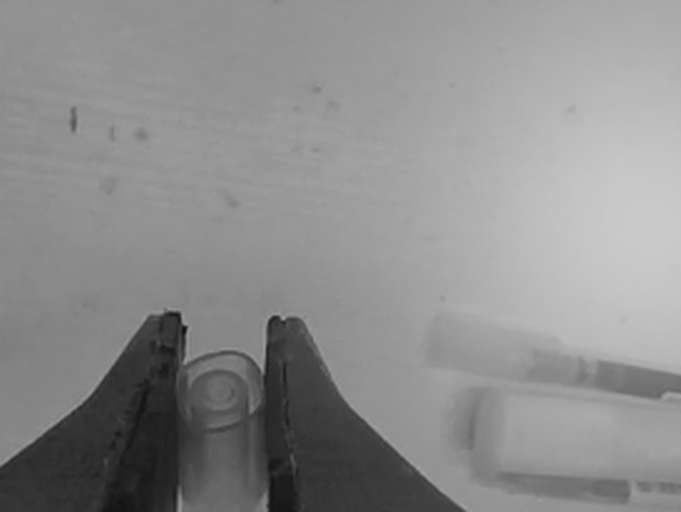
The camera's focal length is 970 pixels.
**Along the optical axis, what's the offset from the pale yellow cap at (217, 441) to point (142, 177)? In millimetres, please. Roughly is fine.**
122 millimeters farther.

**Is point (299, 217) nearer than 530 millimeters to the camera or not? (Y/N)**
Y.

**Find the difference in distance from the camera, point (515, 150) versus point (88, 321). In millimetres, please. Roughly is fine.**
The gap is 54 millimeters.

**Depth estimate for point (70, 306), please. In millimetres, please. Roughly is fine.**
Roughly 248 millimeters from the viewpoint.

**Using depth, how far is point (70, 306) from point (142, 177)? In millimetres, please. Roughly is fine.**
That's roughly 38 millimeters.

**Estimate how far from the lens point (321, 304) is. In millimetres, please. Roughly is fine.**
About 278 millimeters.

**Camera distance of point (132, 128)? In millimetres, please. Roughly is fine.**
253 millimeters, roughly.

